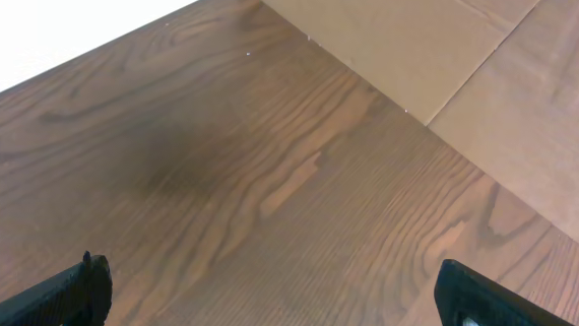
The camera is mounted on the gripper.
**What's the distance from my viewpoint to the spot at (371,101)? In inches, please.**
Approximately 19.9in

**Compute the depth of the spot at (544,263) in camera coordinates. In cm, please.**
Approximately 42.2cm

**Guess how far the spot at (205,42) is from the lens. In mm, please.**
Approximately 505mm

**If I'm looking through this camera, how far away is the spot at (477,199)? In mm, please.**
Approximately 451mm

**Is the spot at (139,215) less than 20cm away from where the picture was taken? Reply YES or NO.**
NO

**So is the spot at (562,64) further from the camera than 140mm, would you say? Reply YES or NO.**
YES

